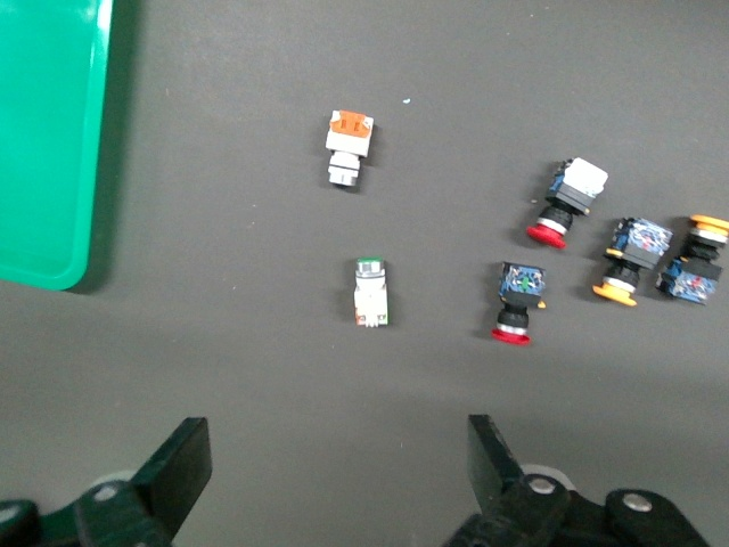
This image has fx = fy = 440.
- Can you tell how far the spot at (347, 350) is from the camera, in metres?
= 0.456
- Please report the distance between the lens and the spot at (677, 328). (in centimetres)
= 43.6
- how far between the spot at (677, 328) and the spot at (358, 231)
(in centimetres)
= 33.2
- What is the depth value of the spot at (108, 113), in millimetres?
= 416
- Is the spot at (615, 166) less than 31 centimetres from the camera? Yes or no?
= No
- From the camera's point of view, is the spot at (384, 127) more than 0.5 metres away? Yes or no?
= No
